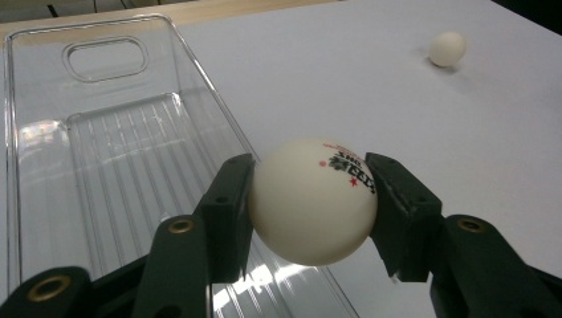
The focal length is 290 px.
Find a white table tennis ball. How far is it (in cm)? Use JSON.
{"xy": [447, 48], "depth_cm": 33.4}
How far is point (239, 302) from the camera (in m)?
0.167
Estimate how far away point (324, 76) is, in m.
0.316
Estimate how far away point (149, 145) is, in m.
0.229
